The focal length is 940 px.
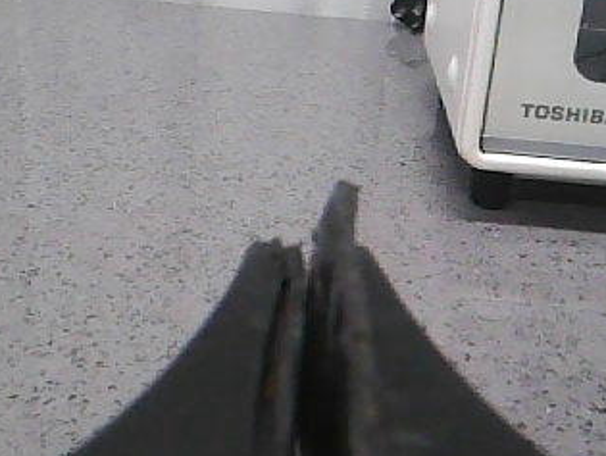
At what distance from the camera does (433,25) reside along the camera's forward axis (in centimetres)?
53.4

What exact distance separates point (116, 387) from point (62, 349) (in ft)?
0.09

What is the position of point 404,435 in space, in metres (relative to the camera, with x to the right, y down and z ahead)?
(0.008, 0.016, 0.077)

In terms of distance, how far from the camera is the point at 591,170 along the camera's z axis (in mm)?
399

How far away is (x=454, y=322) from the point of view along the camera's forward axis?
34.4cm

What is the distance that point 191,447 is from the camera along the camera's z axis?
7.4 centimetres

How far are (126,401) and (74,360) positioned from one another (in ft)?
0.09

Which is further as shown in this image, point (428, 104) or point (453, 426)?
point (428, 104)

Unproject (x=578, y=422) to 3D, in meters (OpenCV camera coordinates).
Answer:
(0.083, 0.058, 0.296)

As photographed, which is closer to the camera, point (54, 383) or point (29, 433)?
point (29, 433)

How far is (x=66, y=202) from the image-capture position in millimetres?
410

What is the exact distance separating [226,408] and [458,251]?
1.058ft

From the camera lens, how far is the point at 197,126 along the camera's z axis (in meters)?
0.51

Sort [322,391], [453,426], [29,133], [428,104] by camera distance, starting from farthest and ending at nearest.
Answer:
1. [428,104]
2. [29,133]
3. [322,391]
4. [453,426]

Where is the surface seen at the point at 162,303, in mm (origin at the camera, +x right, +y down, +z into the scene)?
(-50, 26, 342)

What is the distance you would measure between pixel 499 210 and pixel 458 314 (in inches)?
4.03

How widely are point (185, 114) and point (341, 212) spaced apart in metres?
0.41

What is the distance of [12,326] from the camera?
320 millimetres

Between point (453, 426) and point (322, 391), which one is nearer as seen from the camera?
point (453, 426)

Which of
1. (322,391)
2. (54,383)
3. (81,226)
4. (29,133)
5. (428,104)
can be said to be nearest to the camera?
(322,391)

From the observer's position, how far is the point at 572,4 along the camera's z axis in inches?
14.76

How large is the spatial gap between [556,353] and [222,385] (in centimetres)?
26.4

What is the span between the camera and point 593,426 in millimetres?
295
